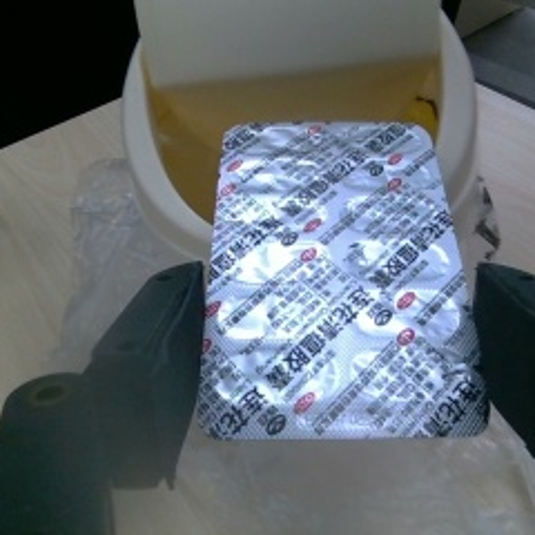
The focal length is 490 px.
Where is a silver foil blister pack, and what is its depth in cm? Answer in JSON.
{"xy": [339, 357], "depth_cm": 8.5}
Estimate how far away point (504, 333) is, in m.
0.081
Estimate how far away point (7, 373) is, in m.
0.291
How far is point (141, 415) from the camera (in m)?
0.067
